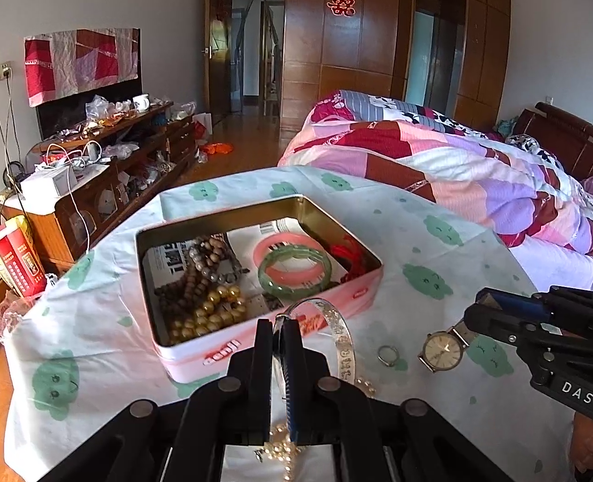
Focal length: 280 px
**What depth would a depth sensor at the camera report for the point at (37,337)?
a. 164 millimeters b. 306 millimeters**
a

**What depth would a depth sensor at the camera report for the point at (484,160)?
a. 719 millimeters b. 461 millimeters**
a

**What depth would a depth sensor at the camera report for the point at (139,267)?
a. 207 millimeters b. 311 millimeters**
a

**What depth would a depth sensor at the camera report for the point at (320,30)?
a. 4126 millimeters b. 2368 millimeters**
b

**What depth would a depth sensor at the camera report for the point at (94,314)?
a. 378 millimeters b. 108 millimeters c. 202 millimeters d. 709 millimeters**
c

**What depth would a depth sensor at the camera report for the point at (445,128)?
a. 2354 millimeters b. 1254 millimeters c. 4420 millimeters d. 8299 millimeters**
b

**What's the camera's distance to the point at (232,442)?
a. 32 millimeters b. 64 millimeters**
b

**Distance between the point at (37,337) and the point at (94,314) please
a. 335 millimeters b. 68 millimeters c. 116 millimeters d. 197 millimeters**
b

